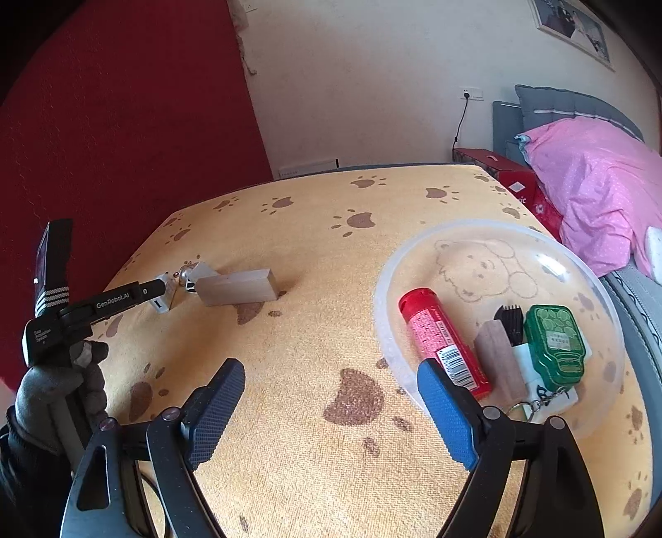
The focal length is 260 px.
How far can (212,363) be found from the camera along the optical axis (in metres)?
0.205

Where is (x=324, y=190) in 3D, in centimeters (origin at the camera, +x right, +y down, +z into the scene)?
(-1.4, -17.8, 42.4)

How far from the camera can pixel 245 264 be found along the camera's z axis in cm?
30.5

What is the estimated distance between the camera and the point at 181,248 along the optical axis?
38.8 centimetres

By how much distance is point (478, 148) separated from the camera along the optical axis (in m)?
1.308

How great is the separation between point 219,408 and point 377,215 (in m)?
0.307

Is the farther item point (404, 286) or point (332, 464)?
point (404, 286)

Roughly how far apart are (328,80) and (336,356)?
5.354 ft

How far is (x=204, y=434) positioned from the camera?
6.7cm

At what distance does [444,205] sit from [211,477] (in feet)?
1.336

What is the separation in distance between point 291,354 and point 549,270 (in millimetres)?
281

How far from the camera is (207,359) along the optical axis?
0.686 feet

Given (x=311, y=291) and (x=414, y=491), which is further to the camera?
(x=311, y=291)

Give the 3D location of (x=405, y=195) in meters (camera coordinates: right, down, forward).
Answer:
(0.113, -0.150, 0.365)

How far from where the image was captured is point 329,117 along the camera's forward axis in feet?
4.318

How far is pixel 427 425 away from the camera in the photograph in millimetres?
140

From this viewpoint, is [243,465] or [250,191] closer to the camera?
[243,465]

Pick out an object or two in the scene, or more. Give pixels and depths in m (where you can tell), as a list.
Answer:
- wooden block (238, 286): 0.239 m
- clear bowl (414, 257)
